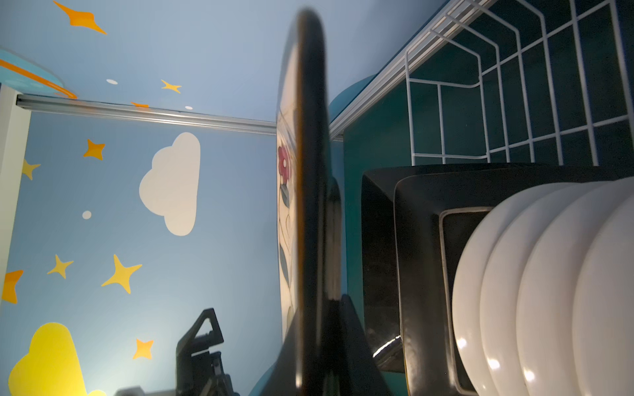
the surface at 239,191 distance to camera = 0.78 m
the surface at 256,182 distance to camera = 0.80 m
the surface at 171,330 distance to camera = 0.67 m
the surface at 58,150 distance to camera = 0.63 m
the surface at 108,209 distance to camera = 0.66 m
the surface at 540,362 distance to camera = 0.13 m
